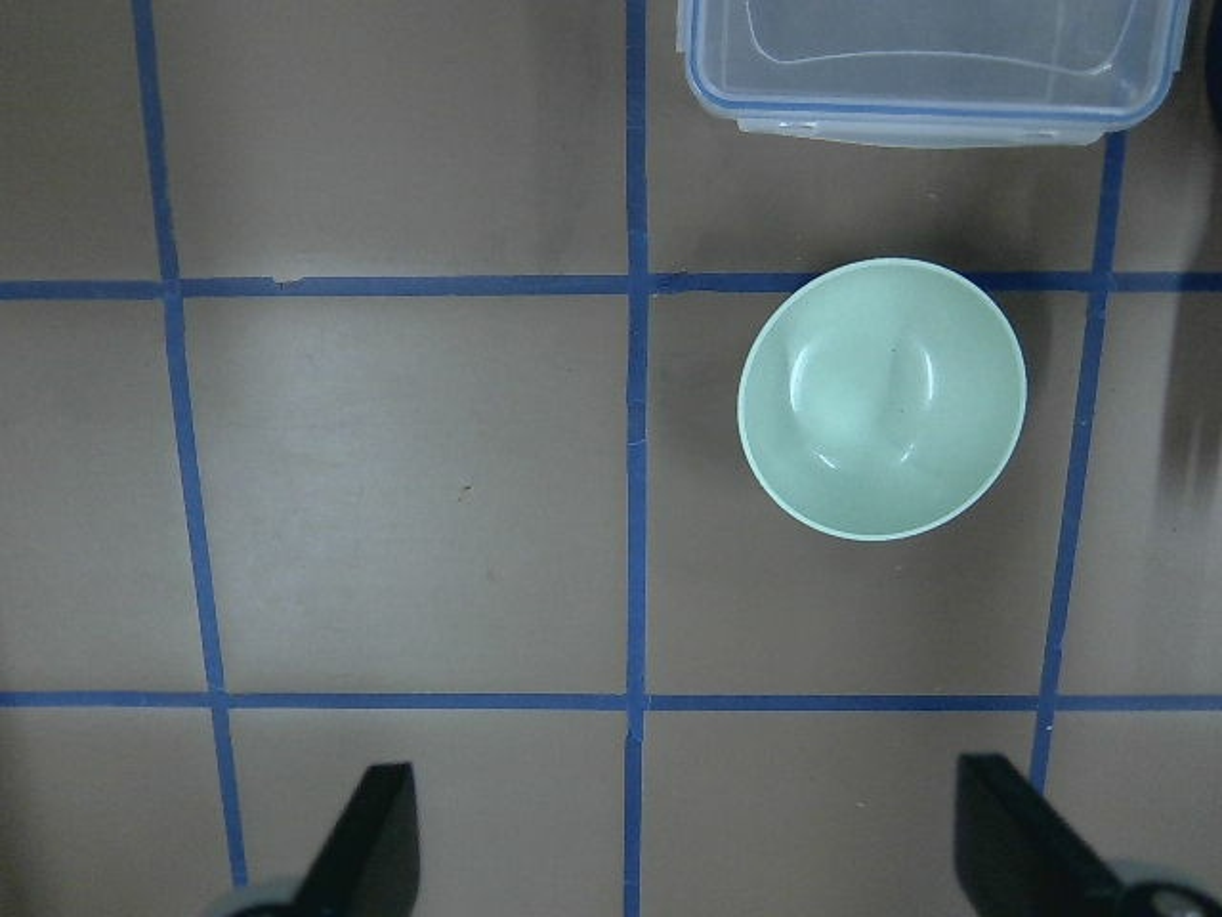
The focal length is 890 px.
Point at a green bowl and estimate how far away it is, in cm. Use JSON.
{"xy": [884, 381], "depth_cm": 46.8}
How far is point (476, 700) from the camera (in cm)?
52.0
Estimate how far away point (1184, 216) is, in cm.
44.9
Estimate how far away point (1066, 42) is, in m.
0.365
